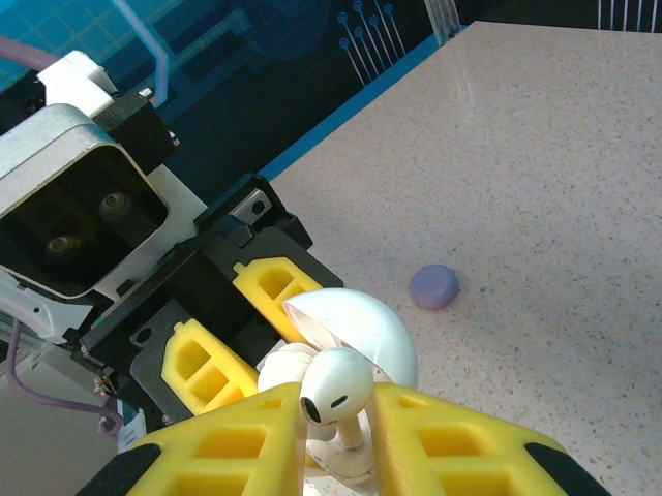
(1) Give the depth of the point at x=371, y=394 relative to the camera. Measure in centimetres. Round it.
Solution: 8 cm.
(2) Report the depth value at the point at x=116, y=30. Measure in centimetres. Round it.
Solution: 61 cm.
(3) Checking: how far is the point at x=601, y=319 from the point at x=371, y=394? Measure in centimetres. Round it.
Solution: 34 cm.
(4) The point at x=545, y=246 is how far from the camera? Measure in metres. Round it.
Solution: 0.41 m.
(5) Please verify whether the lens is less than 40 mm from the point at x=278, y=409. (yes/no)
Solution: No.
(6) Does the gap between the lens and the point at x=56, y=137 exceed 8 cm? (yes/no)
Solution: Yes.
